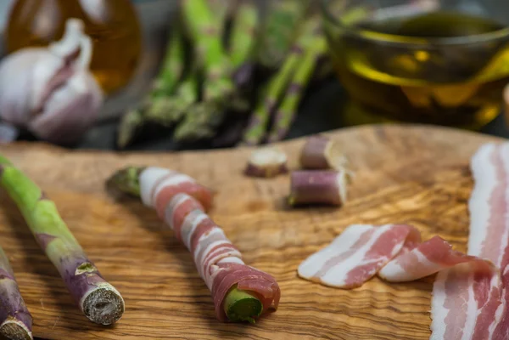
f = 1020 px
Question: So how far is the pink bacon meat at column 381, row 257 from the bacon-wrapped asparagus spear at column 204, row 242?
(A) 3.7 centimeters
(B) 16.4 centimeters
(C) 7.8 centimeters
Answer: (C) 7.8 centimeters

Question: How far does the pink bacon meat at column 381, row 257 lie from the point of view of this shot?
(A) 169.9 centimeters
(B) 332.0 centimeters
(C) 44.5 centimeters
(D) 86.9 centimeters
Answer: (C) 44.5 centimeters

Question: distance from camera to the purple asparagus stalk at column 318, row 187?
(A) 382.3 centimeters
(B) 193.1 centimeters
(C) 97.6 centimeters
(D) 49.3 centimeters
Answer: (D) 49.3 centimeters

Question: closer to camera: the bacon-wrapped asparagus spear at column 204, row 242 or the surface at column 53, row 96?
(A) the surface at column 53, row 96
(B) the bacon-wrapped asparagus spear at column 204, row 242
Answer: (B) the bacon-wrapped asparagus spear at column 204, row 242

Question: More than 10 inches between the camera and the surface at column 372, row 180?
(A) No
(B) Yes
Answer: (B) Yes

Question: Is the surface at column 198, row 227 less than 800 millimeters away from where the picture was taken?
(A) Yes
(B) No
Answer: (A) Yes

